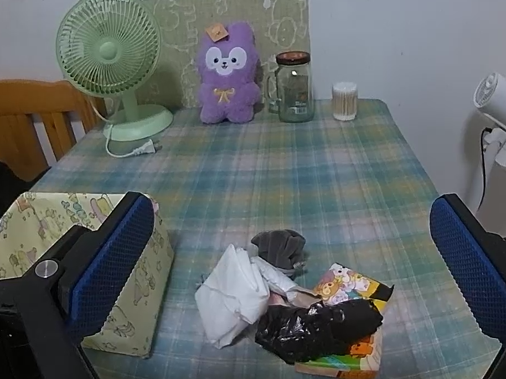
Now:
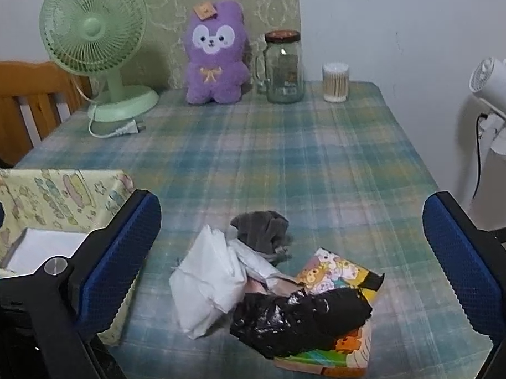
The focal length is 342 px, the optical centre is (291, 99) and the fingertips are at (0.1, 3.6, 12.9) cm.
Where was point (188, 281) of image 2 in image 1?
[214, 296]
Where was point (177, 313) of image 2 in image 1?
[204, 326]
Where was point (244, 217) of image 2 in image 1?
[264, 235]
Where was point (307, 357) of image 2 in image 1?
[325, 362]
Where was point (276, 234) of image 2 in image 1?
[294, 251]
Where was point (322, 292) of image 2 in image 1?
[338, 303]
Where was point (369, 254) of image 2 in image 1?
[379, 267]
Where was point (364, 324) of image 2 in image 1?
[376, 331]
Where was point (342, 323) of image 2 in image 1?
[356, 331]
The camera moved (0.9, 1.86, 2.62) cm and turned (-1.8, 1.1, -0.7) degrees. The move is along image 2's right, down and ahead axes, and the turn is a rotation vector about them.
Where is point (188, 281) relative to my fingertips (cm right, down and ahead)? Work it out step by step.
Match in image 1: (214, 296)
Lens distortion: too large to triangulate
Depth by eye ≈ 25.4 cm
Right of the camera ≈ -8.8 cm
Down from the camera ≈ 15.7 cm
Offset = (right, down, depth) − fingertips = (-8.8, 15.7, 25.4) − (0.1, 3.6, 12.9) = (-8.9, 12.1, 12.5) cm
If I closed now, would that point be between the fingertips? no
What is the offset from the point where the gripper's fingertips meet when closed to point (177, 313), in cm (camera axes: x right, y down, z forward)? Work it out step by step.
Match in image 1: (204, 326)
Lens distortion: too large to triangulate
Depth by eye ≈ 24.9 cm
Right of the camera ≈ -10.1 cm
Down from the camera ≈ 19.2 cm
Offset = (right, down, depth) − fingertips = (-10.1, 19.2, 24.9) − (0.1, 3.6, 12.9) = (-10.2, 15.6, 12.0) cm
If I closed now, would that point be between the fingertips? no
